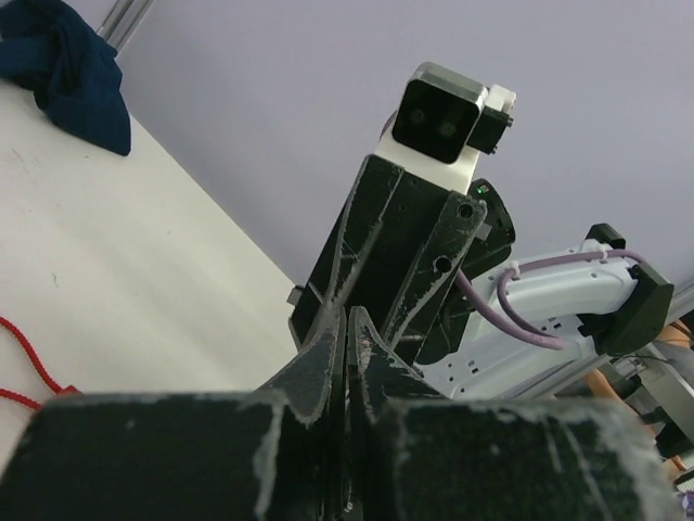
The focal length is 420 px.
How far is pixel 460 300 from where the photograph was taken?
13.56 inches

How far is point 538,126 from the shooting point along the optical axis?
0.681m

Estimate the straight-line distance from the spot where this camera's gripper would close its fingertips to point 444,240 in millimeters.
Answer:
82

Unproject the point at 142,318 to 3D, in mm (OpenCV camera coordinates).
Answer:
(-234, 65, 465)

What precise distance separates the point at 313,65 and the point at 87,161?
0.382 metres

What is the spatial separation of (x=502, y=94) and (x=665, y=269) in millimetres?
663

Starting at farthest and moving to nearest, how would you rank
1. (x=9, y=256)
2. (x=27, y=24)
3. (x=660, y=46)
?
1. (x=660, y=46)
2. (x=27, y=24)
3. (x=9, y=256)

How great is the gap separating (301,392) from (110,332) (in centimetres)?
42.1

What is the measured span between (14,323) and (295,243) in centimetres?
49.9

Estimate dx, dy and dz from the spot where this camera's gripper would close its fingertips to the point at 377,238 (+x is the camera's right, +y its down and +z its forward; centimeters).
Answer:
(1.4, -3.0, 6.3)

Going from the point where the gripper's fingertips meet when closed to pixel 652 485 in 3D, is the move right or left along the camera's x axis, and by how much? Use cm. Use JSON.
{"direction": "right", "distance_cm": 2.3}

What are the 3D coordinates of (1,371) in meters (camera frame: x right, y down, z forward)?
(-0.276, 0.088, 0.328)

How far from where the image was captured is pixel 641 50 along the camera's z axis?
62.4cm

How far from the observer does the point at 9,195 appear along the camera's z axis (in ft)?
1.437

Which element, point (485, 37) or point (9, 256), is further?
point (485, 37)

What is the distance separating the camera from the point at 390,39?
2.236ft

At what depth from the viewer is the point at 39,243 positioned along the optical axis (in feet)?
1.403

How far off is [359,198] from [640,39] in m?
0.655

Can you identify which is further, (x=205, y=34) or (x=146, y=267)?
(x=205, y=34)

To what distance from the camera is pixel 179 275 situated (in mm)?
558

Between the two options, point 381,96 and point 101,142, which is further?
point 381,96

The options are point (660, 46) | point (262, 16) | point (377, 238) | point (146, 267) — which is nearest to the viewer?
point (377, 238)

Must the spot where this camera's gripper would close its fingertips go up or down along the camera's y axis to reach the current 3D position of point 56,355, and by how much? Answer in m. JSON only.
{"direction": "down", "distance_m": 0.065}

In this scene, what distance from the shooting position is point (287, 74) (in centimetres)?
72.7

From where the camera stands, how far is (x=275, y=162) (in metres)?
0.776

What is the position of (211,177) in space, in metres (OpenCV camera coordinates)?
(-0.271, -0.157, 0.808)

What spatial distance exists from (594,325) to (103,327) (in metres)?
0.508
